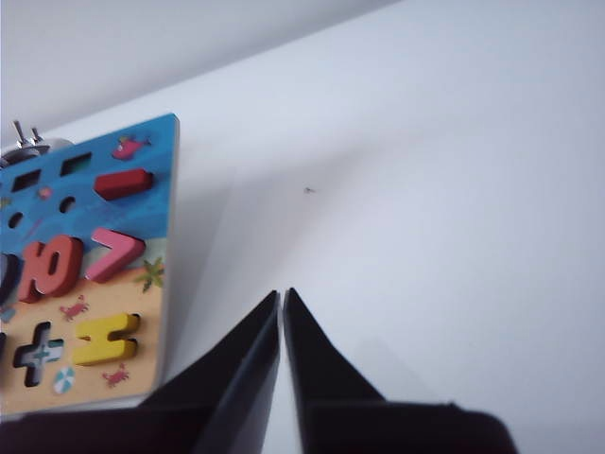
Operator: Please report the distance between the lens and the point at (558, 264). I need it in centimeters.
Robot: 19.3 centimeters.
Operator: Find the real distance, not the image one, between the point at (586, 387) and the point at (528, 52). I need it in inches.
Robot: My estimate is 10.2 inches.
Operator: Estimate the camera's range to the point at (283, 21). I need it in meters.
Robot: That's 0.536 meters.
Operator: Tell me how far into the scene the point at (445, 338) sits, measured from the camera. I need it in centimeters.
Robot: Depth: 18.8 centimeters.
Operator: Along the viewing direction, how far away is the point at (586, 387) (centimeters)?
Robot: The depth is 15.8 centimeters.
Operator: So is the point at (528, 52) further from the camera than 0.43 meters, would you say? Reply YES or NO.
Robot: NO.
